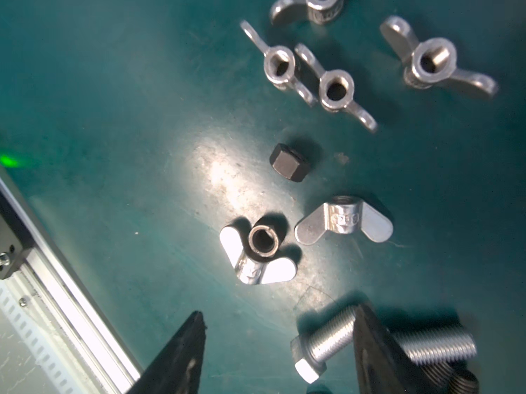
Input: How far does the hand need to go straight ahead to be even with the silver bolt at (327,337)?
Output: 1.3 inches along the approach axis.
Input: gripper to the silver bolt at (327,337): go left or go right?
Output: Easy: right.
Input: Measure the gap from the fingertips to the black nut at (289,162).
Output: Roughly 3.0 inches.
